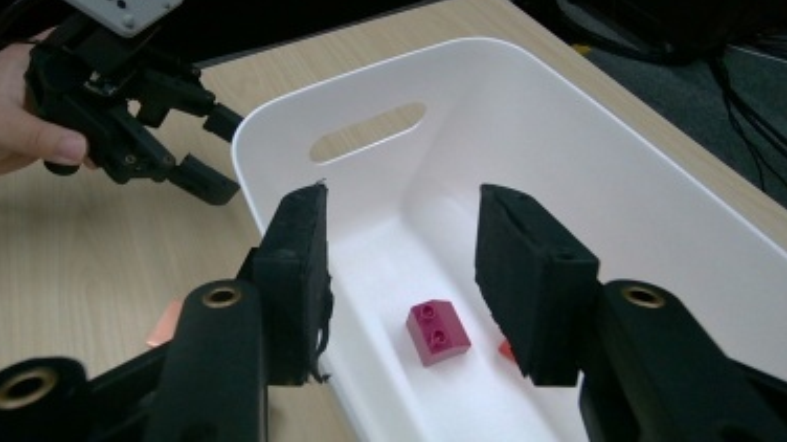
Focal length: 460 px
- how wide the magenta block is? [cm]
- 3.2 centimetres
